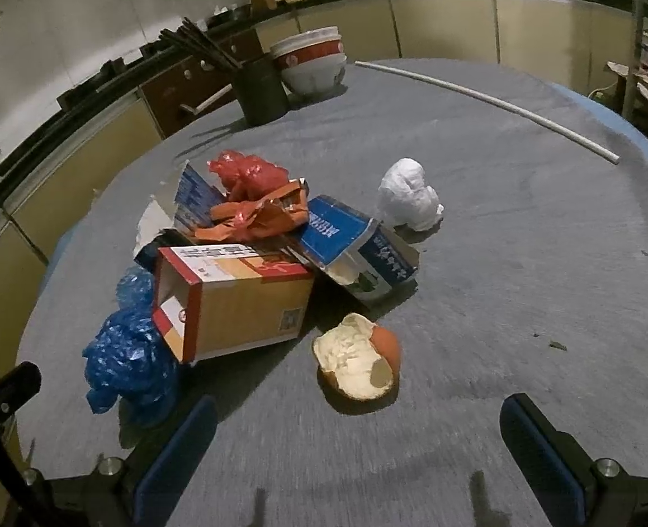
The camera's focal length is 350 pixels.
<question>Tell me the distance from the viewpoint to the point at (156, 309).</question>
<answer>18.5 cm</answer>
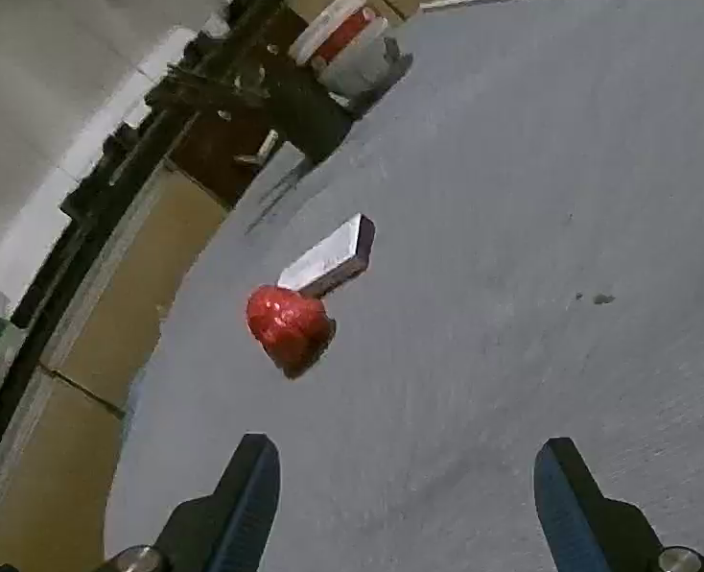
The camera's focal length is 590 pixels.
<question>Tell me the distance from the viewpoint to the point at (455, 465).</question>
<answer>25.7 cm</answer>
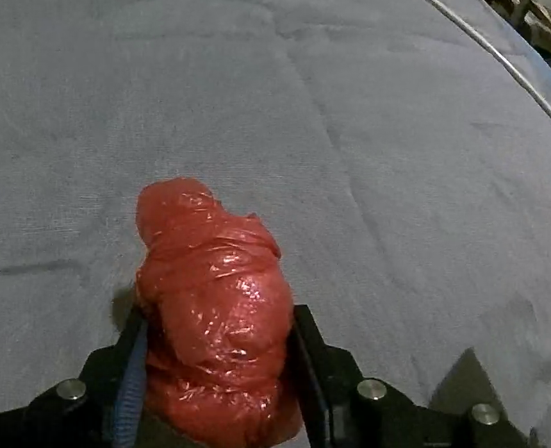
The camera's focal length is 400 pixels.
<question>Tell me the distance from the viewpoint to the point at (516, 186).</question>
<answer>28.3 cm</answer>
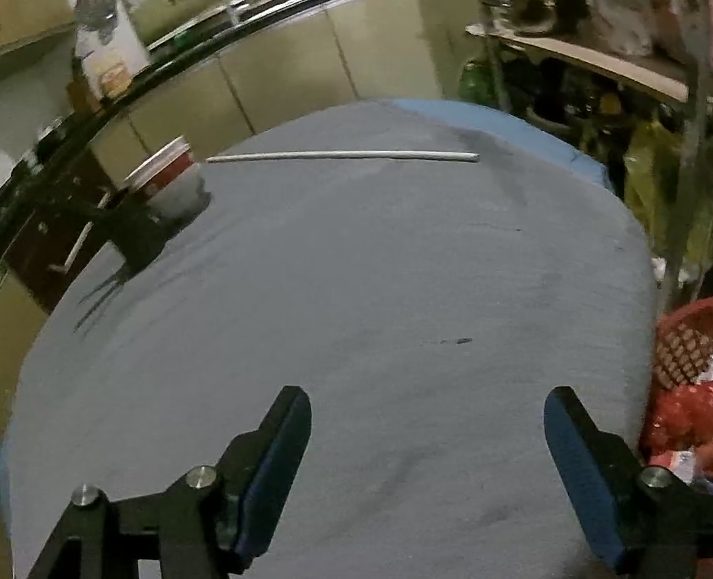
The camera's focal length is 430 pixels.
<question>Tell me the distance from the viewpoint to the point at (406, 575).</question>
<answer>20.3 cm</answer>
